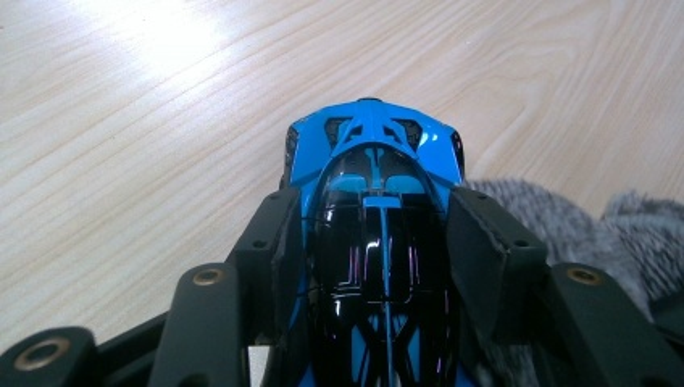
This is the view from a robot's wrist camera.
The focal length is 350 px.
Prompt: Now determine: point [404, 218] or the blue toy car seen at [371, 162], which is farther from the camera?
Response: The blue toy car seen at [371, 162].

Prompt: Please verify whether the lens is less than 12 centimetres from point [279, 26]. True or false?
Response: False.

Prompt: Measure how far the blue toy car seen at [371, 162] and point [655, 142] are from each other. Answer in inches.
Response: Roughly 6.1 inches.

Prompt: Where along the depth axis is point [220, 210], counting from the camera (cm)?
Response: Roughly 14.1 centimetres.

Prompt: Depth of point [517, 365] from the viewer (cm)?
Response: Roughly 7.6 centimetres.

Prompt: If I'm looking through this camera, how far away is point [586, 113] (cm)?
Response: Roughly 17.6 centimetres.

